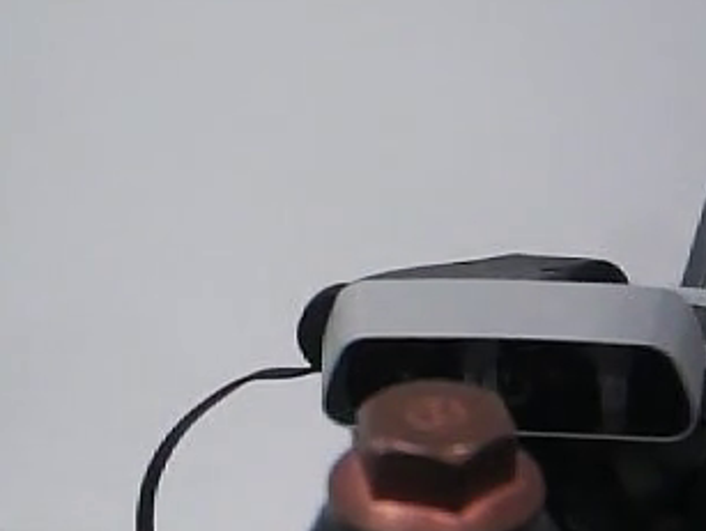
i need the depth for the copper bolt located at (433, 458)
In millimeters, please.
94 mm

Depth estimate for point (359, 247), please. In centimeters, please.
81.3 cm

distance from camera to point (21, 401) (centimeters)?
88.1 cm

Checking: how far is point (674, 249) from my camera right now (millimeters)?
767 mm

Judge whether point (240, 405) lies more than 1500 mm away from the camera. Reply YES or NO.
NO

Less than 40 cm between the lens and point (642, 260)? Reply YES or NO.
NO

